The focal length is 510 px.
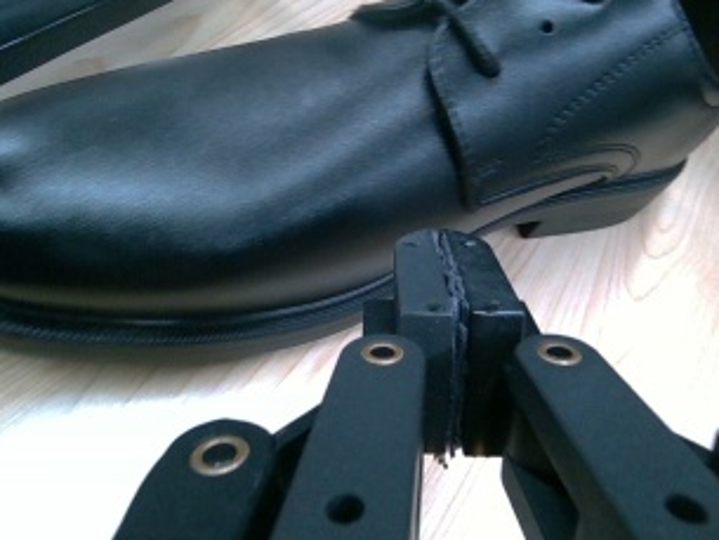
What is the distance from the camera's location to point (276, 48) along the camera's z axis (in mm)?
162

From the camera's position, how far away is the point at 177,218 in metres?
0.132

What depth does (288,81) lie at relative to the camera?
0.153 metres

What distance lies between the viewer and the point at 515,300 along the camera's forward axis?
0.084 meters

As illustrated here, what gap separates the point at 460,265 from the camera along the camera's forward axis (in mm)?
97

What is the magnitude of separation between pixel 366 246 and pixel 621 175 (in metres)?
0.113

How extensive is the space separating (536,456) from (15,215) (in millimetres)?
127

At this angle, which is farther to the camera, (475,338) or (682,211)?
(682,211)

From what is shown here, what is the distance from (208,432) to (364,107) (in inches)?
4.41

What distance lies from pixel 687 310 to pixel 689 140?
0.244 feet

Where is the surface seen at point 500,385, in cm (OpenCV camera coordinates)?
(2.3, 1.9, 8.3)

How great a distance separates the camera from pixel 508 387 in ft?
0.262

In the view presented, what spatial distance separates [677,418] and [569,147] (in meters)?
0.111

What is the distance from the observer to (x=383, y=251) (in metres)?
0.158

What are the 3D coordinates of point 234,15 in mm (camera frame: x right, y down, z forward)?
(-56, -116, 232)

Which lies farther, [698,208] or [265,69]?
[698,208]

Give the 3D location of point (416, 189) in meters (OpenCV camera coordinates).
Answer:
(0.017, -0.024, 0.153)

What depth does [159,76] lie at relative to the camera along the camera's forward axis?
0.502 feet

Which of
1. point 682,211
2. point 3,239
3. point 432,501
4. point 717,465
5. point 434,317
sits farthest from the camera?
point 682,211

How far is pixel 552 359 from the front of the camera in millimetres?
72

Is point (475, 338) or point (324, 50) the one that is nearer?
point (475, 338)

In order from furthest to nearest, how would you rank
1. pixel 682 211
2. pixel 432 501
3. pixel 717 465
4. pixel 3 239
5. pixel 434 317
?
1. pixel 682 211
2. pixel 432 501
3. pixel 3 239
4. pixel 434 317
5. pixel 717 465

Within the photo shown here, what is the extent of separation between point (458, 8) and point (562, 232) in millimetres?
104
